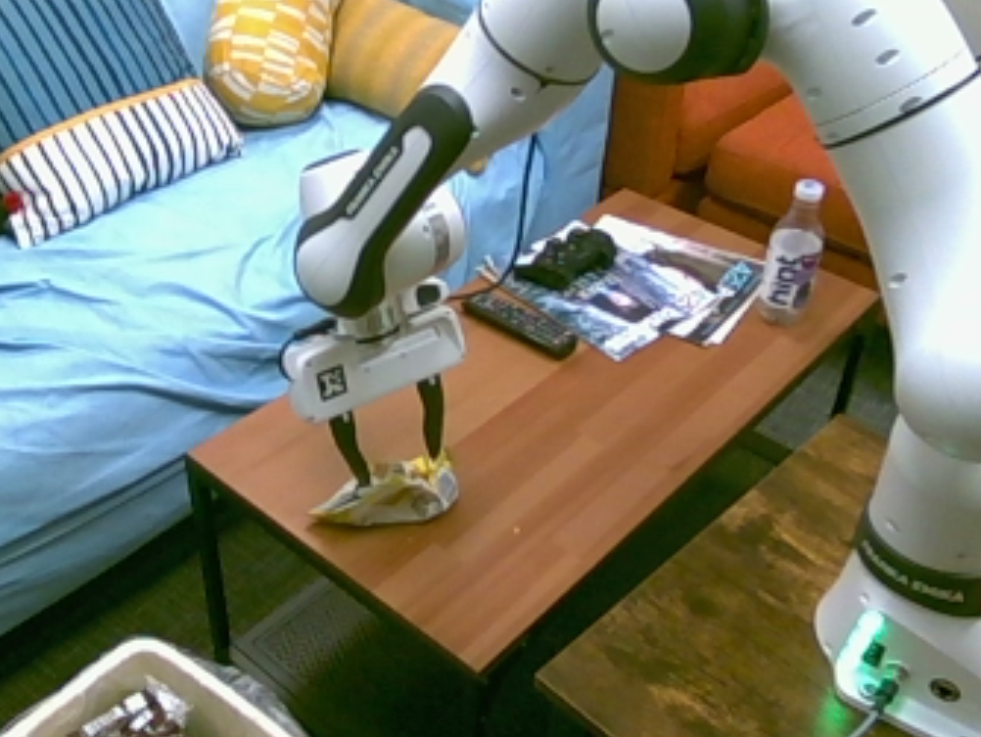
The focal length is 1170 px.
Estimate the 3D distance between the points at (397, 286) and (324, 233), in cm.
8.4
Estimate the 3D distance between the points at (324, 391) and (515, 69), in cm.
41.5
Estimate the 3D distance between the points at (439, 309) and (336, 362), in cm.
12.5
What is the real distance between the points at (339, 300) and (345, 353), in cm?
15.7
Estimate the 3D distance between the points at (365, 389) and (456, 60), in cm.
39.5
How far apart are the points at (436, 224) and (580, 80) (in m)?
0.217
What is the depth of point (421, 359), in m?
1.232
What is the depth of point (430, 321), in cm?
122.8
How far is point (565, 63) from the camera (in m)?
0.901
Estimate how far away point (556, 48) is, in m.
0.891
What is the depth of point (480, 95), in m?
0.924
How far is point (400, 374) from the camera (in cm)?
122.1
